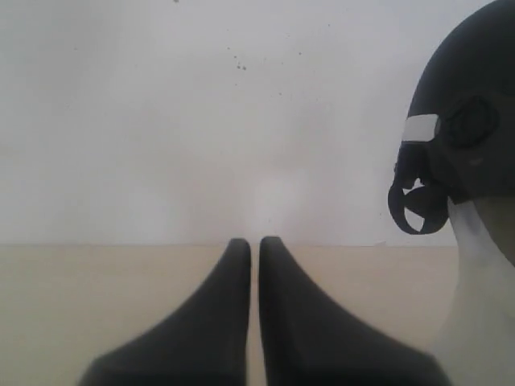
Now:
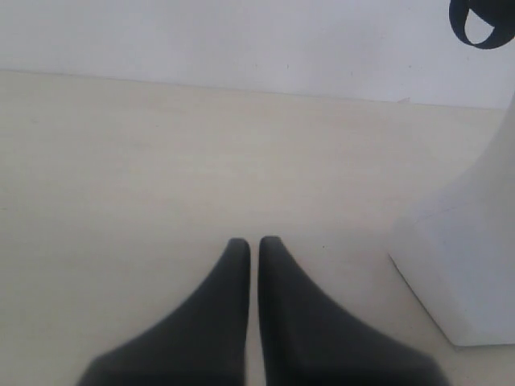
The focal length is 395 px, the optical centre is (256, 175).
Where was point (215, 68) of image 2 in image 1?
[206, 232]
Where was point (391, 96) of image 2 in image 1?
[370, 244]
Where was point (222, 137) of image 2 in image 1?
hidden
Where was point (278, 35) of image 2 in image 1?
[261, 200]
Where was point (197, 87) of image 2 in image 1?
[190, 251]
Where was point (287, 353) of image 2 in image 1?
on the gripper
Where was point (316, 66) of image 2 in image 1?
[298, 223]
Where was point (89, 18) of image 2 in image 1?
[94, 200]
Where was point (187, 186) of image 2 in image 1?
hidden
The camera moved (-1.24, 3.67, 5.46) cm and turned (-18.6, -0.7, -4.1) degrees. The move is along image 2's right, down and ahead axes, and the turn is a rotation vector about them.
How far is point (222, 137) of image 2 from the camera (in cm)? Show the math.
Match in image 1: hidden, so can't triangulate
Depth ≈ 46.0 cm
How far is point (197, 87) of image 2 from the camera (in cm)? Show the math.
Match in image 1: (190, 251)
Lens distortion: small
Corrected for the turn = (190, 251) rotated by (18.6, 0.7, 4.1) degrees = (195, 117)
Disparity in y = 117 − 87 = 30 px
Pixels from centre = 117 − 175 = -58 px
Depth = (focal length × move down − pixels from centre × move ahead) / disparity = (395 × 3.67 − (-58) × 5.46) / 30 = (1449.65 − (-316.68)) / 30 = 1766.33 / 30 = 58.9 cm
